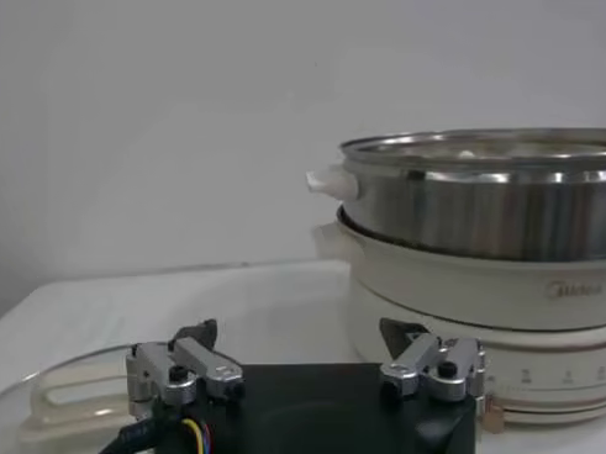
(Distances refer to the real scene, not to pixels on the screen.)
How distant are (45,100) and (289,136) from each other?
0.38 m

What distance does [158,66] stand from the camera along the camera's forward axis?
23.66 inches

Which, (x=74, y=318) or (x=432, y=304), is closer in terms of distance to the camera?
(x=432, y=304)

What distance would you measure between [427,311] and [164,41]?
530mm

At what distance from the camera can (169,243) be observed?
68.0 centimetres

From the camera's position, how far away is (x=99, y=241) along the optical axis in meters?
0.66

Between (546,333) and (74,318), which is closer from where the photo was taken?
(546,333)

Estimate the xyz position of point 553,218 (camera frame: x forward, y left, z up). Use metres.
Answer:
(0.276, -0.165, 0.005)

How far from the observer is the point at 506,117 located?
2.313 ft

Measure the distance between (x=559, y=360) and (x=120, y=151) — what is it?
0.62 meters

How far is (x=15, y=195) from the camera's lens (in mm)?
621

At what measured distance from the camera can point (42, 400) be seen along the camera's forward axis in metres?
0.29

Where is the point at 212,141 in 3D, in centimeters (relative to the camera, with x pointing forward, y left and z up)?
(64.4, 14.6, 13.7)

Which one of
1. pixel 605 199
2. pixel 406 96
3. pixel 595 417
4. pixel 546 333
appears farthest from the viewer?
pixel 406 96

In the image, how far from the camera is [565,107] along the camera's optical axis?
2.347 feet

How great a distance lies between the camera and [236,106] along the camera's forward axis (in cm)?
63.5

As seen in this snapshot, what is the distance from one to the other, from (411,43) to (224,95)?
1.002 feet

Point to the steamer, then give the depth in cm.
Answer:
(496, 198), 28.2 cm
